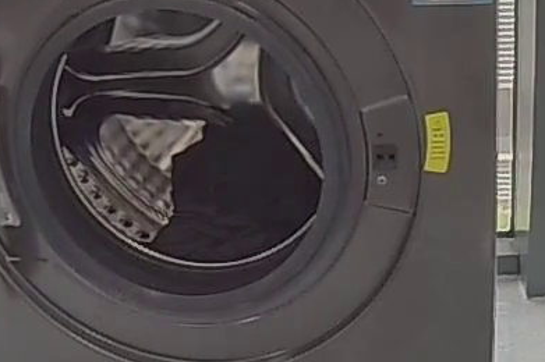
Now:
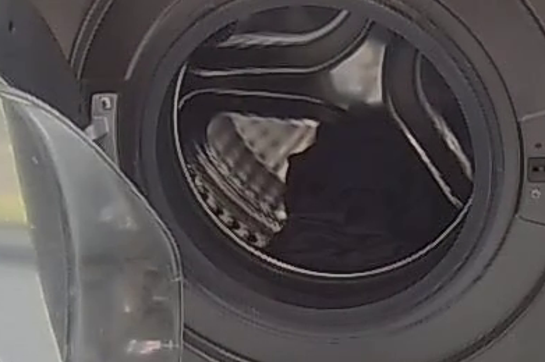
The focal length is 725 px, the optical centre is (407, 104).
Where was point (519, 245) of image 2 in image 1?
[370, 230]
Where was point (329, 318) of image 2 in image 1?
[200, 304]
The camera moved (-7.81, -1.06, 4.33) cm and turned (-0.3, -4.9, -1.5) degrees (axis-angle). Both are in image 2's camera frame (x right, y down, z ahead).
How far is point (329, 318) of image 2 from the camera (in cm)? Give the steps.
In image 1: (200, 304)
Lens distortion: too large to triangulate
Estimated depth ~ 66.2 cm
